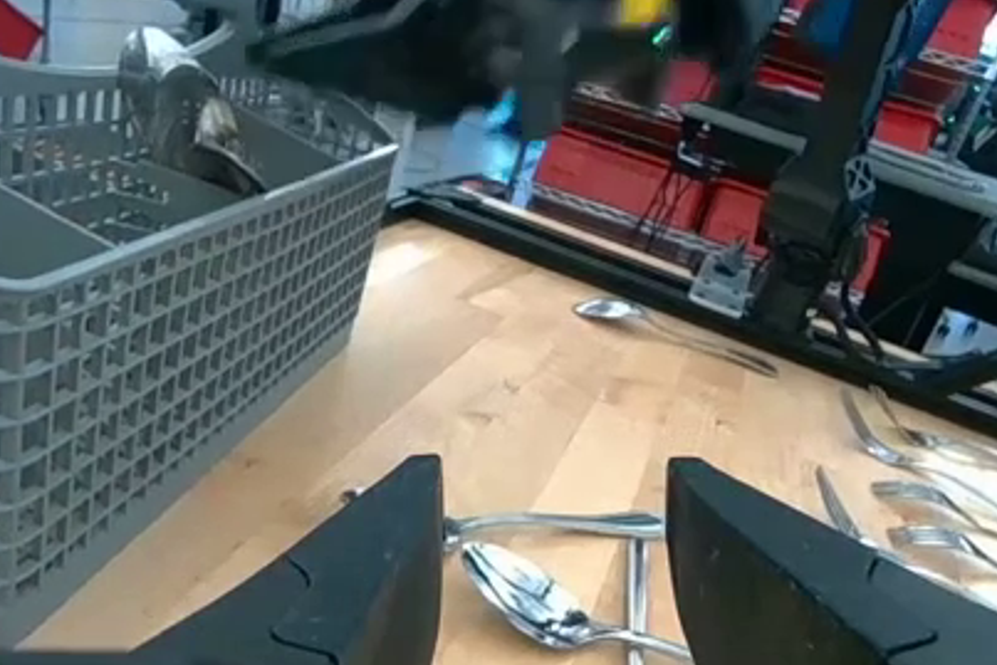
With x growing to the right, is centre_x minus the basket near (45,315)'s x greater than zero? Yes
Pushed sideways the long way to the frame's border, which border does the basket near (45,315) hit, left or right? Right
